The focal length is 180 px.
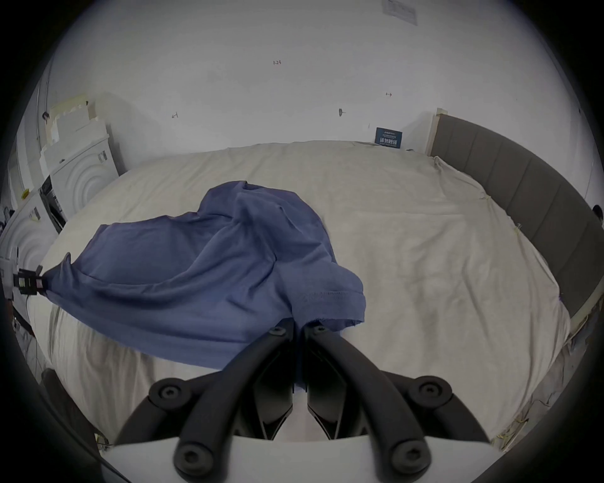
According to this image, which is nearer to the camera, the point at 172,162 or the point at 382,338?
the point at 382,338

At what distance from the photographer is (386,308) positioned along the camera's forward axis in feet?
0.695

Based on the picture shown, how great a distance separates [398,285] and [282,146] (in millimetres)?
781

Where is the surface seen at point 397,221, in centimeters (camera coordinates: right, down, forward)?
(19.7, -4.2, 33.6)

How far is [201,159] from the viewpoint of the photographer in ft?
2.260

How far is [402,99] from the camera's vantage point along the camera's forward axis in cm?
70.7

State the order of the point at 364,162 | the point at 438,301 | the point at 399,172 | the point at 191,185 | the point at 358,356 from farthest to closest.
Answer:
the point at 364,162 > the point at 399,172 > the point at 191,185 > the point at 438,301 > the point at 358,356

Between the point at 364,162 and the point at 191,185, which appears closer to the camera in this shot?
the point at 191,185

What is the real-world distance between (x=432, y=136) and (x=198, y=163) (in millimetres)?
1303

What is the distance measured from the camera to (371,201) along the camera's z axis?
0.388 metres

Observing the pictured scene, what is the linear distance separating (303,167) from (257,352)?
21.81 inches

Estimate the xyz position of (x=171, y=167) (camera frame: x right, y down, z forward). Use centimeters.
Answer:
(-61.6, -35.2, 65.0)

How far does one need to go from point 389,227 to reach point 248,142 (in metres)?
0.927

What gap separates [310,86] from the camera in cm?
70.2

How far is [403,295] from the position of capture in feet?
0.732

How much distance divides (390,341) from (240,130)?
1.104 metres

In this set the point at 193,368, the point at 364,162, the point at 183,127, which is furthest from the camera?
the point at 183,127

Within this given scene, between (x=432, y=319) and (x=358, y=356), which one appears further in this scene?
(x=432, y=319)

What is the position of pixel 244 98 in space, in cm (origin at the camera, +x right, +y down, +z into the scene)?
(-30.9, -77.1, 72.8)

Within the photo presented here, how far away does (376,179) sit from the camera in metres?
0.479

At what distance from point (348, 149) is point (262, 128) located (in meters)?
0.496

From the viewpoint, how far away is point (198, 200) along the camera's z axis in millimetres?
394

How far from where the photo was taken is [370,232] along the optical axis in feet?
1.025
